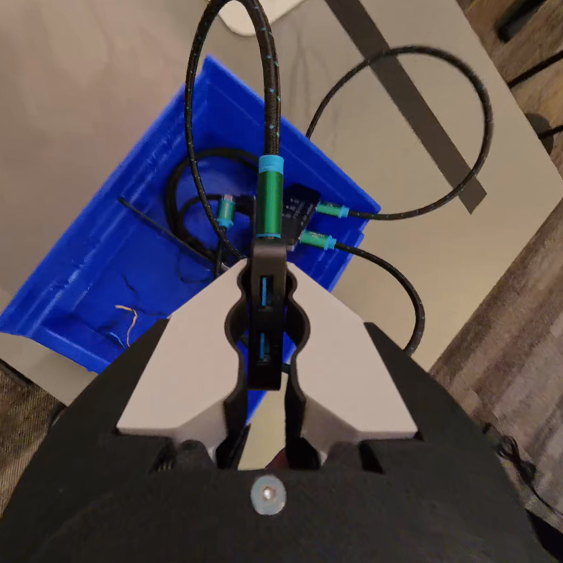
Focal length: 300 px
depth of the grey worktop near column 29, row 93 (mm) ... 297
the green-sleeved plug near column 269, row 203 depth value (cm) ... 11.6
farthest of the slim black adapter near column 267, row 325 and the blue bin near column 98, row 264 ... blue bin
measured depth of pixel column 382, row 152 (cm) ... 43.3
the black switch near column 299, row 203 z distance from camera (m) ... 0.314
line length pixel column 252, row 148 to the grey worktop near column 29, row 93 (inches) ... 9.1
